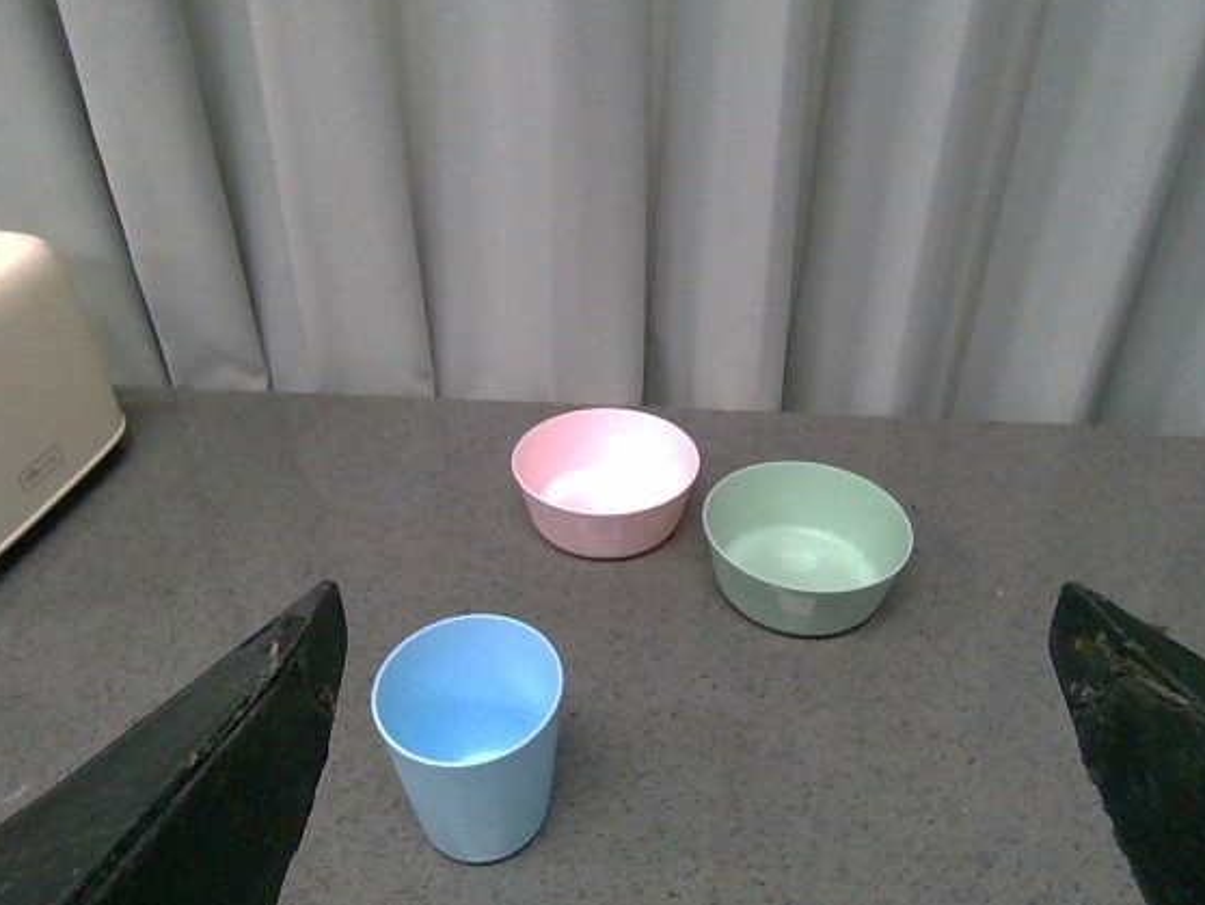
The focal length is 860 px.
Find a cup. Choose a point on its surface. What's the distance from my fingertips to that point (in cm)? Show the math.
Where the fingertips would meet: at (678, 605), depth ≈ 10.0 cm
Cup: at (467, 692), depth ≈ 39.4 cm
Forward = object depth − fingertip depth = 39.4 − 10.0 = 29.4 cm
Right of the fingertips ≈ -7.3 cm
Down from the fingertips ≈ 10.6 cm
Straight-line distance = √(forward² + right² + down²) = √(29.4² + (-7.3)² + 10.6²) = 32.1 cm
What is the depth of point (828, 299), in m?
0.684
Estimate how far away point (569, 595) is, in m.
0.509
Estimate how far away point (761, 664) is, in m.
0.462
